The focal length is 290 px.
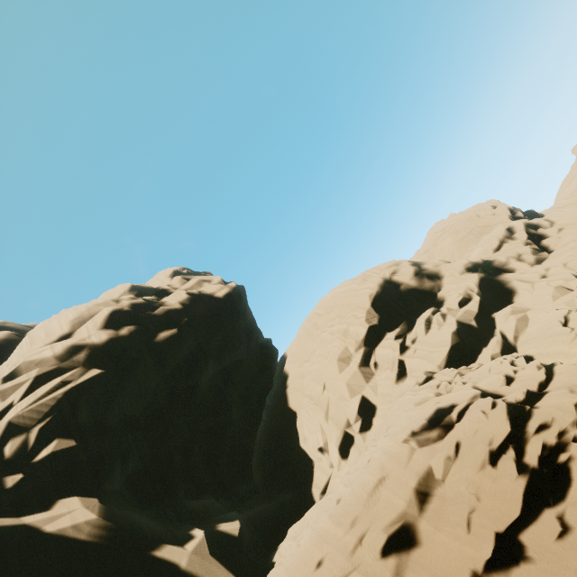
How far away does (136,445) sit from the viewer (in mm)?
19250

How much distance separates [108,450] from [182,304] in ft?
52.6

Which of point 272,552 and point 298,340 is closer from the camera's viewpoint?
point 272,552

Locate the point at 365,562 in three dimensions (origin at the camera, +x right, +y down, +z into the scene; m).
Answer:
(2.05, 7.28, 7.68)

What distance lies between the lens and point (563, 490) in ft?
25.2

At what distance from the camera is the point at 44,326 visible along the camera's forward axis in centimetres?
2875

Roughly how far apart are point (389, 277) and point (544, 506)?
18.5m

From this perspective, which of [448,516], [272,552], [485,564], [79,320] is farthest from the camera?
[79,320]

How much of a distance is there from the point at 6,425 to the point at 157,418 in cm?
835

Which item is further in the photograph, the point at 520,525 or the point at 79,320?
the point at 79,320

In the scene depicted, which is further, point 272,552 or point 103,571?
point 272,552

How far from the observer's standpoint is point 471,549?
7262 millimetres

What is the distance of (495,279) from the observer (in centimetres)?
2305

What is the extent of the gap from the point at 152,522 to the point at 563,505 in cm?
1690

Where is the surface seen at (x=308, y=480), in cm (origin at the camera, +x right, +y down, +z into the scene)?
(123, 1172, 1756)

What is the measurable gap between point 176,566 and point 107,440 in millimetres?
9165

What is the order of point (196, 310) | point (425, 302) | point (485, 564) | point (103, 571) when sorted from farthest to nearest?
point (196, 310) > point (425, 302) > point (103, 571) > point (485, 564)

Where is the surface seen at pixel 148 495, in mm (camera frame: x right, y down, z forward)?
(-8481, 12517, 17453)

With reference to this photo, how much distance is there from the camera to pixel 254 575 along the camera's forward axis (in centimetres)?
1249

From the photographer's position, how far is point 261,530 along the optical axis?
50.6 ft

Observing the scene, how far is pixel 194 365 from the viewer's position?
2573cm

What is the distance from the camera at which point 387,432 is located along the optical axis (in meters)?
12.1

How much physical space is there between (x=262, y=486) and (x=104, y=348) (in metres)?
16.0
